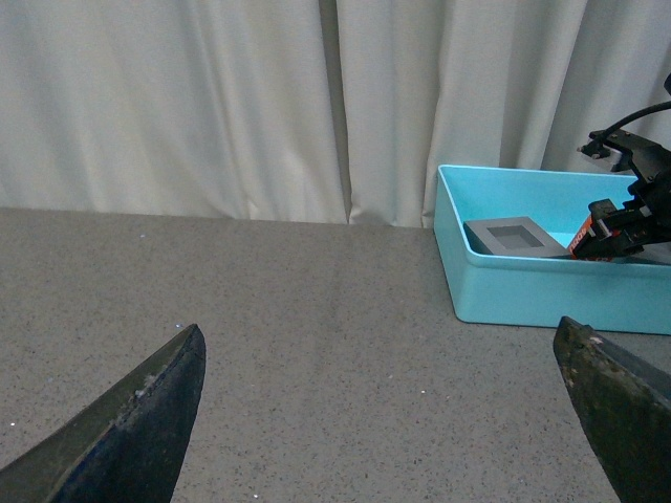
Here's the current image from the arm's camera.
Q1. Would you say the blue box located at column 509, row 290 is less than 0.9 meters from the gripper's fingertips?
A1. Yes.

